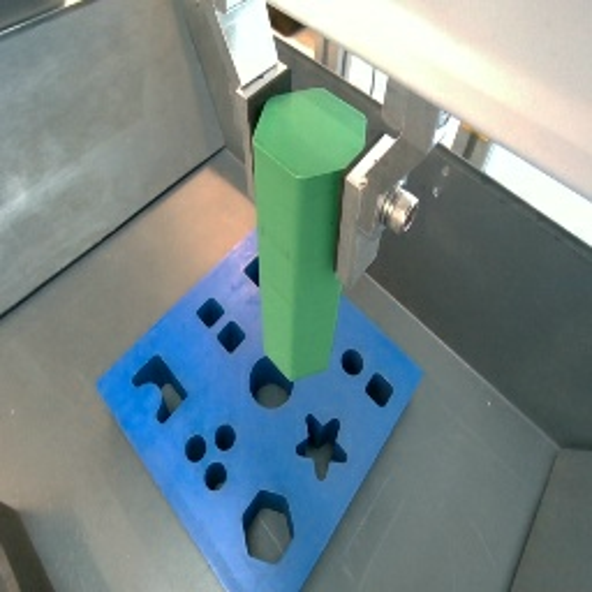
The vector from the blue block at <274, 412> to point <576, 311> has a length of 27.1 cm.
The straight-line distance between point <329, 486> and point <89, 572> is 21.8 cm.
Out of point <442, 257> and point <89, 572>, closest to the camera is point <89, 572>.
